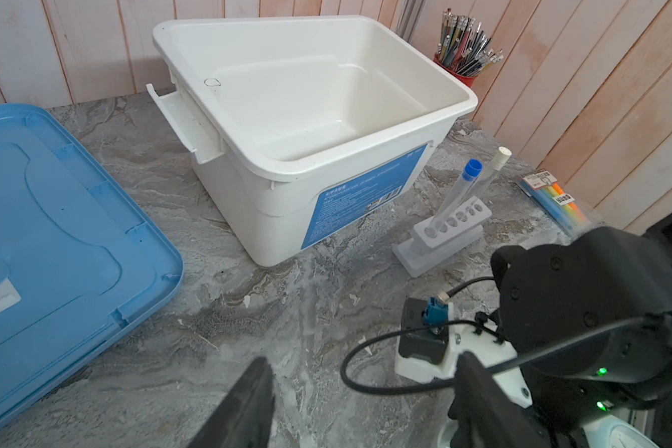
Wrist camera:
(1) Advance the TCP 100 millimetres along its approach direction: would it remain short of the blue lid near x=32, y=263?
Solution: Yes.
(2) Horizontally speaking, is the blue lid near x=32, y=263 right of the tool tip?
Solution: No.
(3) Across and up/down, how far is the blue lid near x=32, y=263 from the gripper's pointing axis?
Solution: Left 304 millimetres, down 118 millimetres.
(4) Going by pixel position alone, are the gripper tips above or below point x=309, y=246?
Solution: Below.
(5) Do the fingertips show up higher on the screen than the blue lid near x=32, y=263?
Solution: No.
